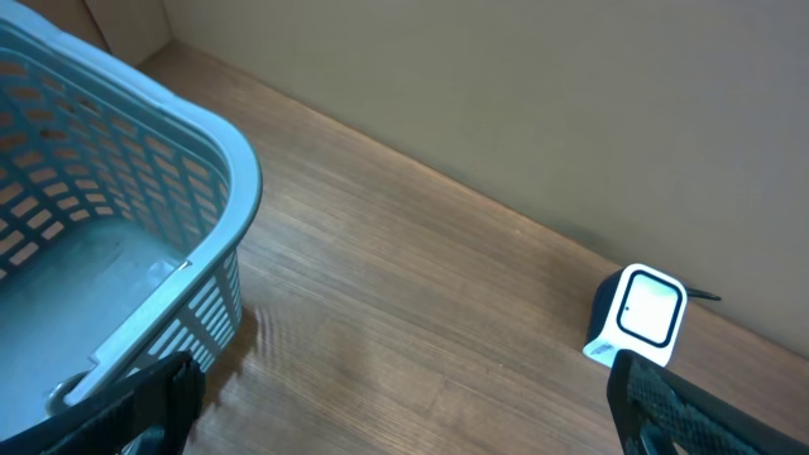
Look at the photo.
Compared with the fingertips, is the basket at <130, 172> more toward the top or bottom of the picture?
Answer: top
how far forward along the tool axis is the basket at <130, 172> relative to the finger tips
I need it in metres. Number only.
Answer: 0.29
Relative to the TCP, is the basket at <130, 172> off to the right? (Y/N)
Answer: N
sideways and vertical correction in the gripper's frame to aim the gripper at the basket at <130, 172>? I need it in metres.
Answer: left 0.26, down 0.05
